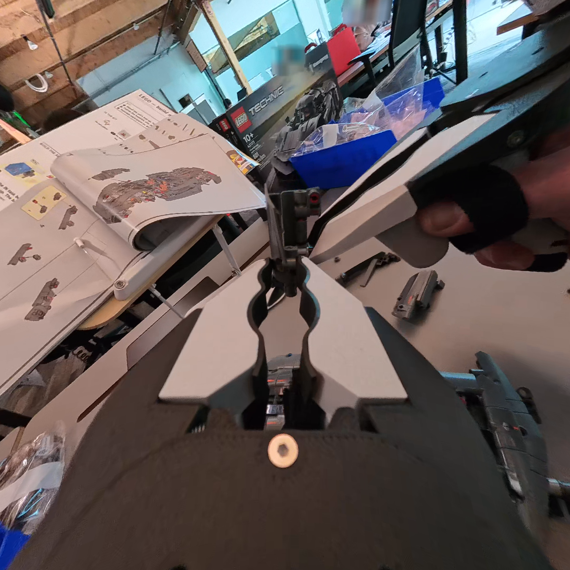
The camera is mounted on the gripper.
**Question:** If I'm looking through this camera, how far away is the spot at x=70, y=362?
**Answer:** approx. 253 centimeters

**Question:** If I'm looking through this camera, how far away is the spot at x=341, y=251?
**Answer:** approx. 14 centimeters

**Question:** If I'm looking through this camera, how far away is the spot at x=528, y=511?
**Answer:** approx. 13 centimeters

